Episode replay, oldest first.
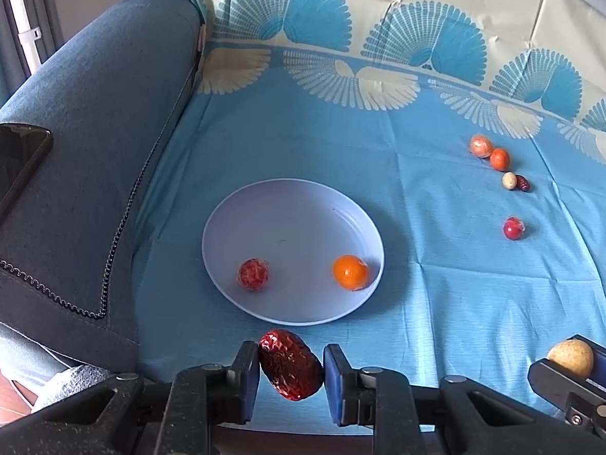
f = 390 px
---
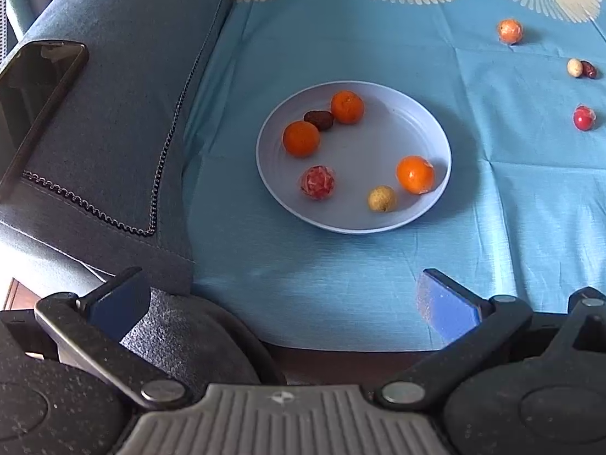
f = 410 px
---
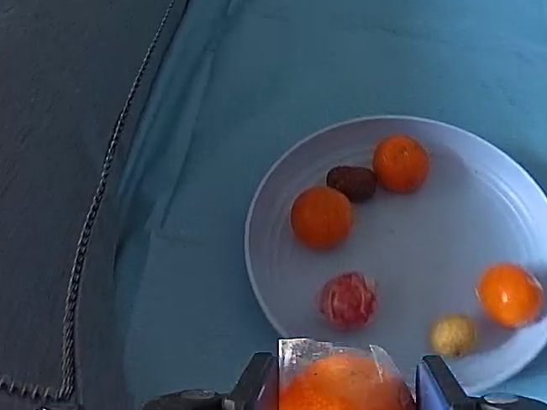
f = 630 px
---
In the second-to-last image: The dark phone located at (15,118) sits 26.8 centimetres from the camera.
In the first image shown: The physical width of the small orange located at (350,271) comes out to 3.7 centimetres.
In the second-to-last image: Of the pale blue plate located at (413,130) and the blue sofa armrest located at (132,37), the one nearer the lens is the blue sofa armrest.
